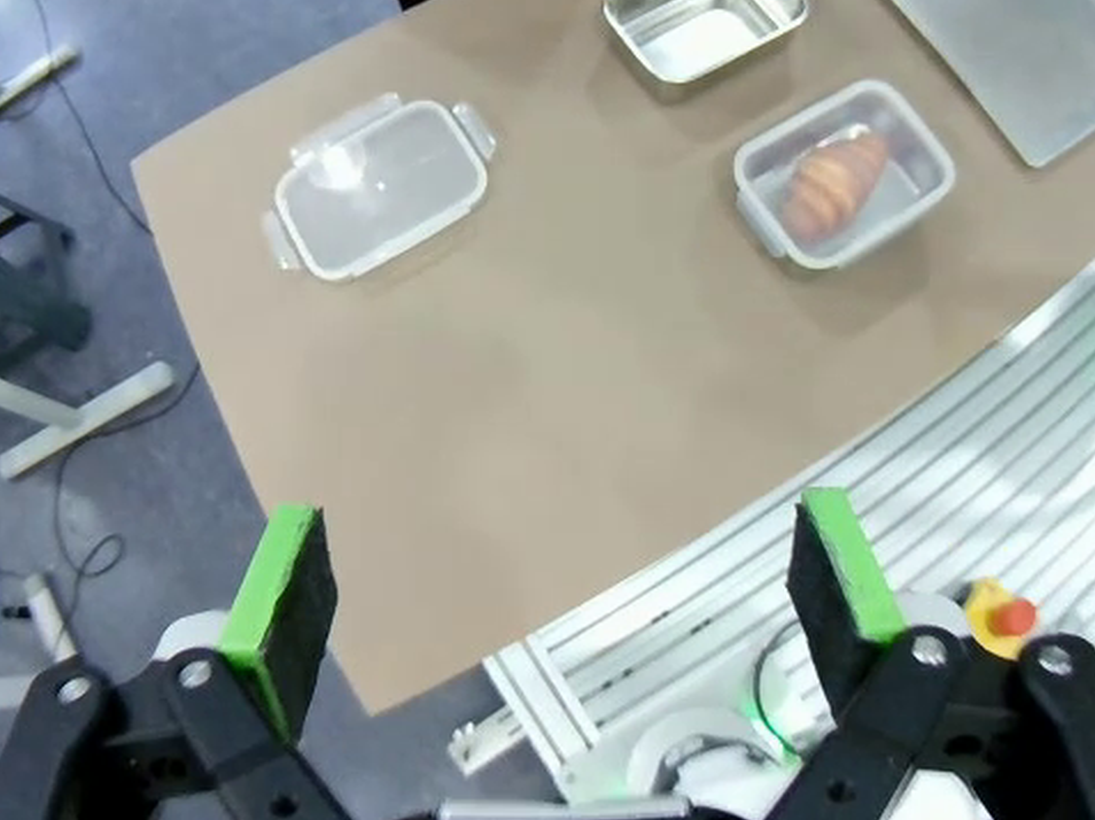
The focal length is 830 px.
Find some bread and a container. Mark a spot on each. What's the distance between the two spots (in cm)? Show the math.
Bread: pixel (834, 178), depth ~ 71.6 cm
Container: pixel (917, 178), depth ~ 74.0 cm
Difference across the image ~ 9.4 cm
Depth difference = 74.0 - 71.6 = 2.4 cm
Straight-line distance = sqrt(difference across the image**2 + depth difference**2) = sqrt(9.4**2 + 2.4**2) = 9.7 cm
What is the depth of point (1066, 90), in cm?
79.9
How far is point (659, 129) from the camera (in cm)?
78.5
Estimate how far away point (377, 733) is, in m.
1.38
